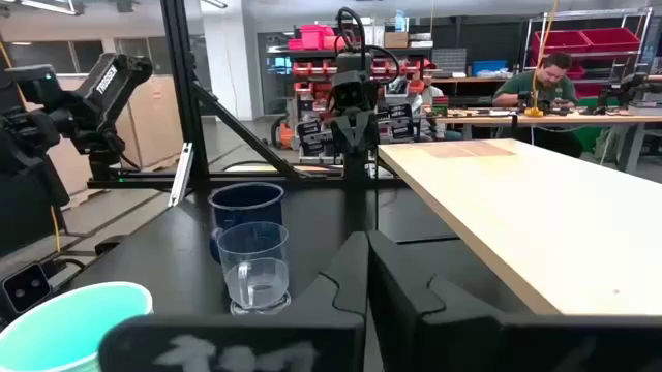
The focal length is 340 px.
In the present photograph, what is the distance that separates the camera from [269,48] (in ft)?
13.435

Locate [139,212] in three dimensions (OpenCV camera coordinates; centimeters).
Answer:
(-179.9, 23.7, 306.1)

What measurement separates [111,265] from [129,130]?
347.4cm

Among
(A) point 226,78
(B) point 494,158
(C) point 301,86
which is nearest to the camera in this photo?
(B) point 494,158

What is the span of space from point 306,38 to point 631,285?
192.5 cm

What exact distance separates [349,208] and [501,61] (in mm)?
2840

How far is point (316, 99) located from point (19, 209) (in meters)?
2.227

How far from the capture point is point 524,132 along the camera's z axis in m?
1.940

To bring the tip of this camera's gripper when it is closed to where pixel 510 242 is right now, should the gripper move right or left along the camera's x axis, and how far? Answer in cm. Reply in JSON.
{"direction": "right", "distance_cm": 8.9}

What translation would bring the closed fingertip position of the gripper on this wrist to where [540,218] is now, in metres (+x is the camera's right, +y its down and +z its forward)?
(0.126, 0.003, 0.111)

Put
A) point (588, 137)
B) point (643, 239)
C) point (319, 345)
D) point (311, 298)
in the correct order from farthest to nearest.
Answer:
1. point (588, 137)
2. point (643, 239)
3. point (311, 298)
4. point (319, 345)

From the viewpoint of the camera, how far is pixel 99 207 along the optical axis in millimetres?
3209

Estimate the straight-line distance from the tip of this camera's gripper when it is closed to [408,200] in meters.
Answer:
0.578

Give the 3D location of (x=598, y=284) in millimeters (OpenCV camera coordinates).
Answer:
(119, 44, 150)

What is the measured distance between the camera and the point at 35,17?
3.299 meters

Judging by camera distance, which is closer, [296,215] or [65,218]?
[296,215]

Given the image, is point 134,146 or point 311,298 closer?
point 311,298

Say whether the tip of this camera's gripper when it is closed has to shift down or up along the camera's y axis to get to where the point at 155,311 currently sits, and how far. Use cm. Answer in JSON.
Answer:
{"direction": "down", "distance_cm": 11.8}

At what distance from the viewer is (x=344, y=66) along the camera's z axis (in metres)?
0.567

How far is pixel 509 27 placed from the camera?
2.866 m

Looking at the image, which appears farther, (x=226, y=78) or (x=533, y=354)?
(x=226, y=78)

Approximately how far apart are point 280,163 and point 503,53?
115.05 inches

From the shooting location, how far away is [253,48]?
4156 mm

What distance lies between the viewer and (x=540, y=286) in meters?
0.150

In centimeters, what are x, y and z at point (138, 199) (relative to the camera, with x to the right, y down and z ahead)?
(-198.4, 13.4, 335.9)

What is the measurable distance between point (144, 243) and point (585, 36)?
10.449 ft

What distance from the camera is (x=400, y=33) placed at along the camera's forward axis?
1741 mm
